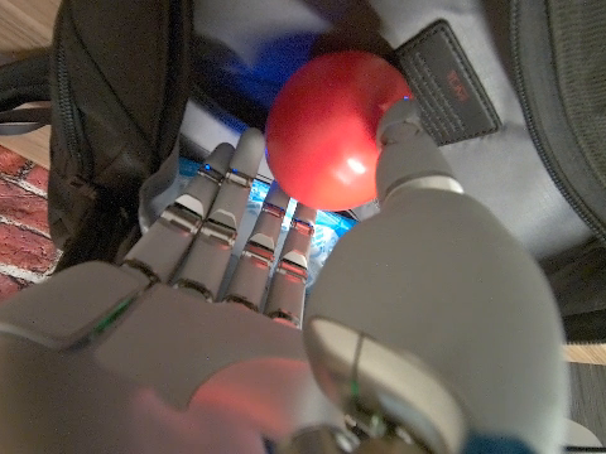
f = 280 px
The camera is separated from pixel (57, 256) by 45 cm.
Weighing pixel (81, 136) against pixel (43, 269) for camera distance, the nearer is pixel (81, 136).
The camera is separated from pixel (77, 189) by 18 cm.
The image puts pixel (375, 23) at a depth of 13 cm.
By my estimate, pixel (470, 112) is 15 cm from the camera.
